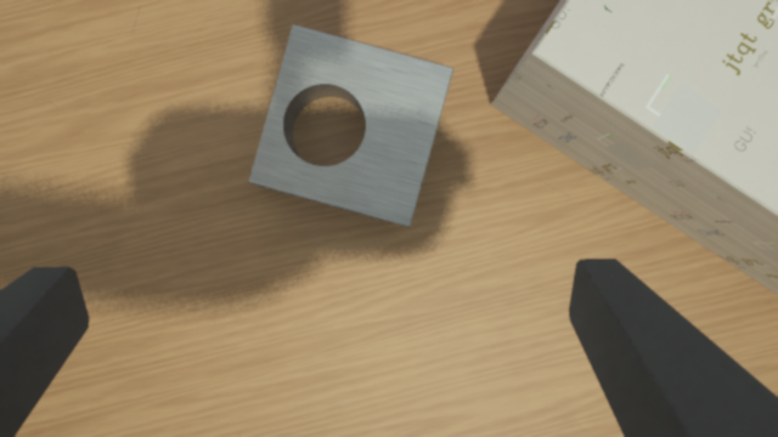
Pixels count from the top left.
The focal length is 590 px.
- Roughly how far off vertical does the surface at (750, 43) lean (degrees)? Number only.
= 90
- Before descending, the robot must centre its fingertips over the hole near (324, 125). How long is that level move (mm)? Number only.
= 62
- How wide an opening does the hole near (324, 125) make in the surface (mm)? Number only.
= 38
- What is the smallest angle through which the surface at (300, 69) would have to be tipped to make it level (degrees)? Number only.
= 0
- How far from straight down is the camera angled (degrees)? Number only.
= 1
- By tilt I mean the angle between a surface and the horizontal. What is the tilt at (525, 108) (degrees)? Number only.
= 90
